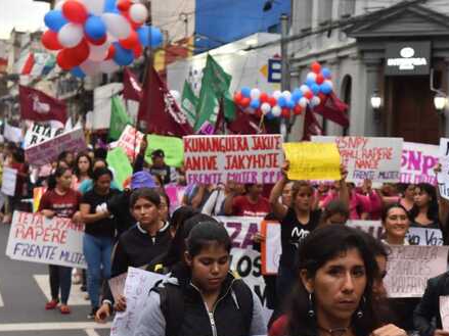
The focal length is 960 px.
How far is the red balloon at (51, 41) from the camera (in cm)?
1389.5
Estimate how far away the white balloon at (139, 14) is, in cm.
1438.3
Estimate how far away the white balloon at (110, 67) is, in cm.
1490.6
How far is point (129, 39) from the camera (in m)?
14.590
